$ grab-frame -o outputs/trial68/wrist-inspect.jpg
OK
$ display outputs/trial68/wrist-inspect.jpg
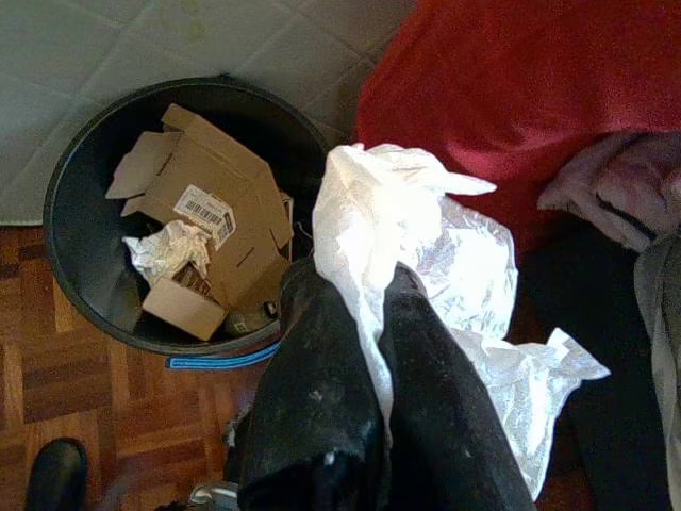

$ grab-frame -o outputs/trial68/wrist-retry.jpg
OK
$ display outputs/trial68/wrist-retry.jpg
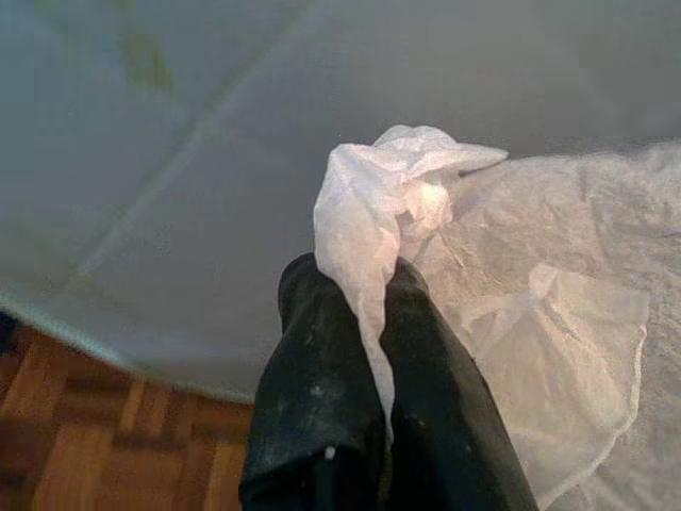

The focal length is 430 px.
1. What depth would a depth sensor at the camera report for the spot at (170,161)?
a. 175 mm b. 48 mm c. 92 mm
a
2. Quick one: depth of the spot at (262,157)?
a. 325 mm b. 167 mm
b
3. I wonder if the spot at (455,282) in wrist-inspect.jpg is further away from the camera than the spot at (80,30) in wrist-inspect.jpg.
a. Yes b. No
b
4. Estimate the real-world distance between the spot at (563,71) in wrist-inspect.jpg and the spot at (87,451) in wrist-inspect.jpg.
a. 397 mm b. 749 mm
b
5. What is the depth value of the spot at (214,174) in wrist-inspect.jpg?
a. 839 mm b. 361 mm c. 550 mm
c
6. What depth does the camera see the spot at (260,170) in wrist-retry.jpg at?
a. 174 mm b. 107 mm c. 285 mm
a
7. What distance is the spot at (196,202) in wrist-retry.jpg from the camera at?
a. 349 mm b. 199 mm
b
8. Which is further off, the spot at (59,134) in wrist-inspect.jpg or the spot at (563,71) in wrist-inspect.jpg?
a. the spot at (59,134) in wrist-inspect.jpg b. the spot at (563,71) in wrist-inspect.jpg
a
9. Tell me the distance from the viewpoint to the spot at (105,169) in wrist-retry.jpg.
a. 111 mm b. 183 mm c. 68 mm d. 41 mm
b
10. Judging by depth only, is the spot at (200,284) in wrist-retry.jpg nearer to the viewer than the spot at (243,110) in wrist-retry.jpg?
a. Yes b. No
b
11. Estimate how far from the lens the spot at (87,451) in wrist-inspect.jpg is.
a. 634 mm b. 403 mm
a
